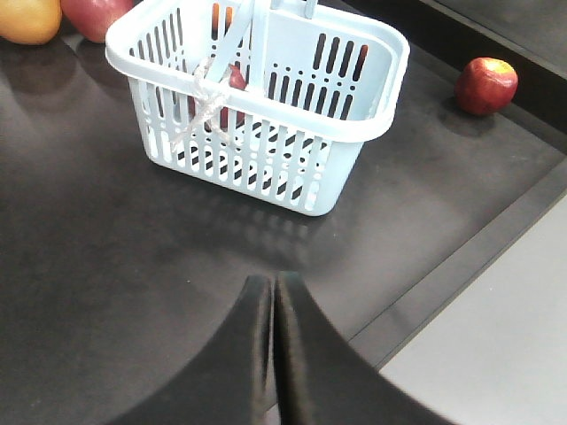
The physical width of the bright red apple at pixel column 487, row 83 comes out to 7.5 cm.
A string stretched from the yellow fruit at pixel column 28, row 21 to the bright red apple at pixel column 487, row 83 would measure 60.7 cm.
